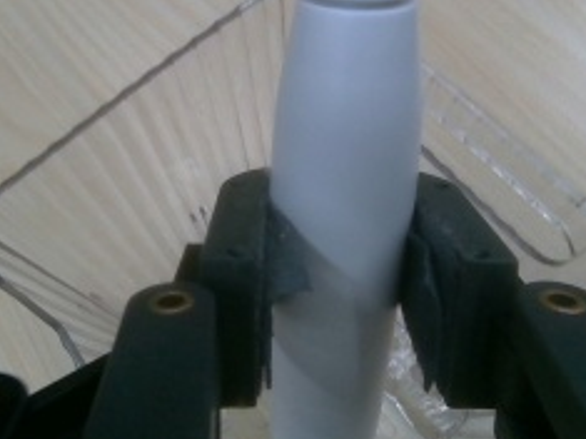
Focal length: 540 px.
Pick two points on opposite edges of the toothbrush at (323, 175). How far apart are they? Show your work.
Real size ≈ 2.3 cm
Edge pixels: (274, 172), (415, 181)
Size in pixels = √((415 - 274)² + (181 - 172)²) = 141 px
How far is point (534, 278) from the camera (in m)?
0.207
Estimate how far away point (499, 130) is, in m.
0.236
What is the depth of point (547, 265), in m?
0.209
